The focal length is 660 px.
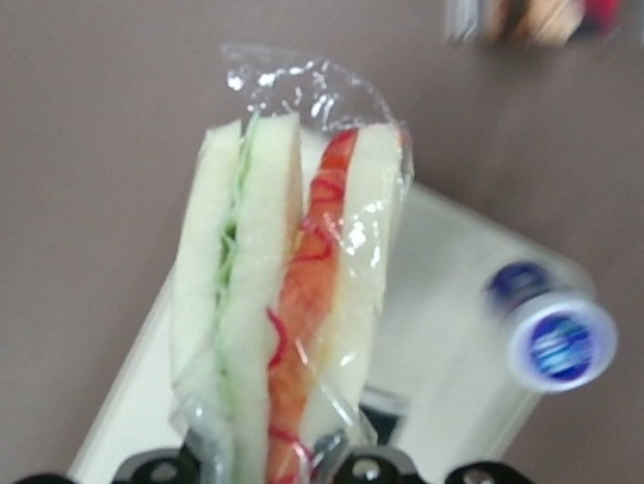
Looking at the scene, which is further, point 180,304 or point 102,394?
point 102,394

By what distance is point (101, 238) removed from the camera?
0.449 metres

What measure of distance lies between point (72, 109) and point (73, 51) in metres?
0.038

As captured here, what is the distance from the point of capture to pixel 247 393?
0.442ft

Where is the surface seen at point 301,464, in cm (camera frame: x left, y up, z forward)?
(0.4, -4.2, 12.8)

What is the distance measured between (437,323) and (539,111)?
6.28 inches

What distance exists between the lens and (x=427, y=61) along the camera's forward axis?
0.411 m

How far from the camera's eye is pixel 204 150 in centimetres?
17.3

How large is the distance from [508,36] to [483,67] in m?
0.077

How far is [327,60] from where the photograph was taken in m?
0.411

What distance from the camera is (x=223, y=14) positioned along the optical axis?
404mm

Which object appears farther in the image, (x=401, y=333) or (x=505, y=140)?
(x=401, y=333)

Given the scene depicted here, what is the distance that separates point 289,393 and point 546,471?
42.5cm

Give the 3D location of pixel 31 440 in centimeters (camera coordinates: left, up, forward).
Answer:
(21.7, -14.8, 49.8)

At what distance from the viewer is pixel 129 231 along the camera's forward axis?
0.447 metres

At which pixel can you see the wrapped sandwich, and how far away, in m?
(284,309), 0.142 m

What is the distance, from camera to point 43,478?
112 millimetres
